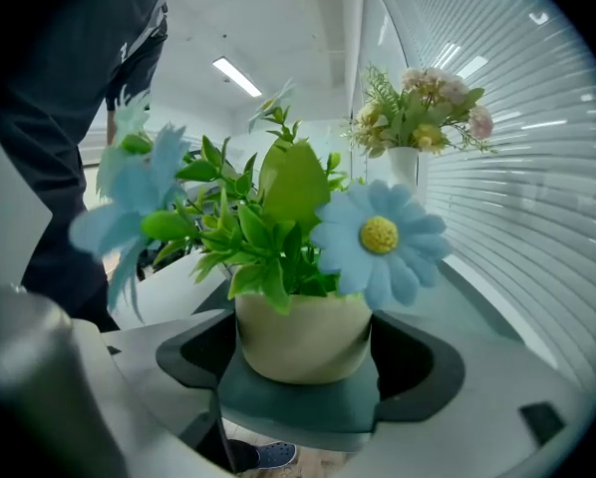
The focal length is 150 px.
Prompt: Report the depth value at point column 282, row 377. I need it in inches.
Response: 2.6 inches

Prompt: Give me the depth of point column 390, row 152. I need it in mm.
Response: 196 millimetres

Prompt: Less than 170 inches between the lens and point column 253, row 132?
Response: Yep

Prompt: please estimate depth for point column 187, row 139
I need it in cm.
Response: 187.2 centimetres

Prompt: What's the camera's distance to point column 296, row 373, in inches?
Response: 2.5 inches

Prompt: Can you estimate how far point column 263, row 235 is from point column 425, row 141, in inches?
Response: 9.8 inches

